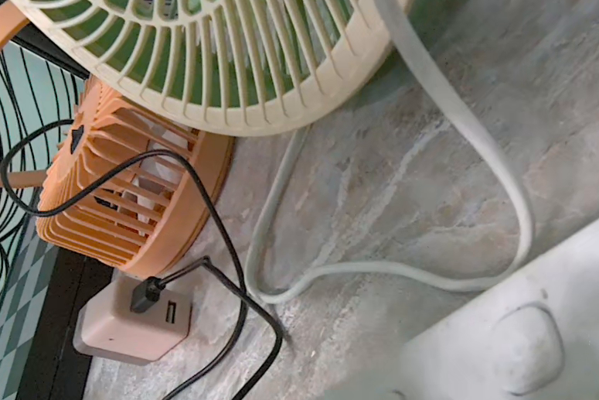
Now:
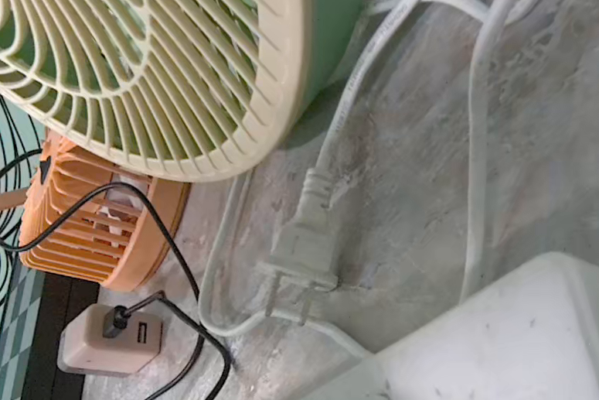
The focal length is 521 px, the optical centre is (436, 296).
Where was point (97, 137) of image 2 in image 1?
[155, 84]
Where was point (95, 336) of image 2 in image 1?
[123, 308]
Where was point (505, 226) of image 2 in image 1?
out of view
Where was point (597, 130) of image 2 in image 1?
out of view
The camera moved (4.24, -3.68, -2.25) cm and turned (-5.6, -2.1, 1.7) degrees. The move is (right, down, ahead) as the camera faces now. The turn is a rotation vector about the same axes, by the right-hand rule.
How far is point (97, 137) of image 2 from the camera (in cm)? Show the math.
In image 1: (155, 84)
Lens distortion: small, but non-square pixels can throw off triangulation
Estimated depth ~ 23.6 cm
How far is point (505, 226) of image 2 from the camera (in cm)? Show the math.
In image 1: out of view, so can't triangulate
Estimated depth ~ 15.5 cm
